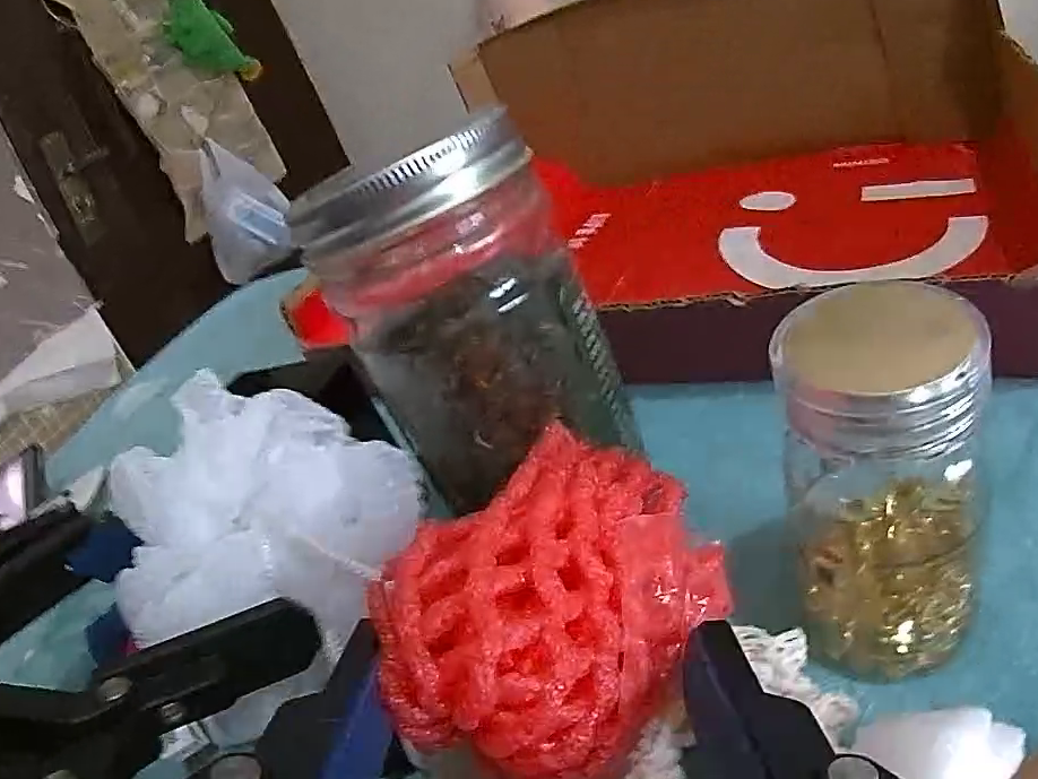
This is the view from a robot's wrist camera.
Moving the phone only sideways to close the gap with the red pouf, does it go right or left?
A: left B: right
B: right

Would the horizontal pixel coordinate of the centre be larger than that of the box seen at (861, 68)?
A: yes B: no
B: no

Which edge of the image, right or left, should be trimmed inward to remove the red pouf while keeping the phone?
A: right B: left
A: right

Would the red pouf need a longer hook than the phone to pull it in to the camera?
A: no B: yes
A: no

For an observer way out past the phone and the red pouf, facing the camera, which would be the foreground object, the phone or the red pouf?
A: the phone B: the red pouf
A: the phone

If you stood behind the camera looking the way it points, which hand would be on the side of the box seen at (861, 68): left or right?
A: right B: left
A: right

